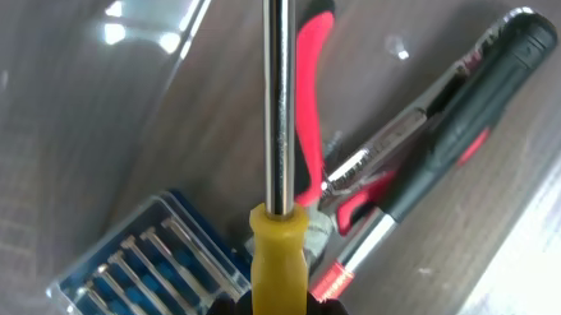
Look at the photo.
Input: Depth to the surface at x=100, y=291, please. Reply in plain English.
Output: Its depth is about 16.8 centimetres.
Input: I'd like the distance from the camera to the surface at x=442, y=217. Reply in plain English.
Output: That's 17.1 centimetres.
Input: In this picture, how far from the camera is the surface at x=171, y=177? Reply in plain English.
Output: The depth is 18.9 centimetres.
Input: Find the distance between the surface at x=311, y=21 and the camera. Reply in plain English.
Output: Depth: 16.8 centimetres.
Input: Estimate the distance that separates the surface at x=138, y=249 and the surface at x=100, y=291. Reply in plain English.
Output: Looks like 2.5 centimetres.
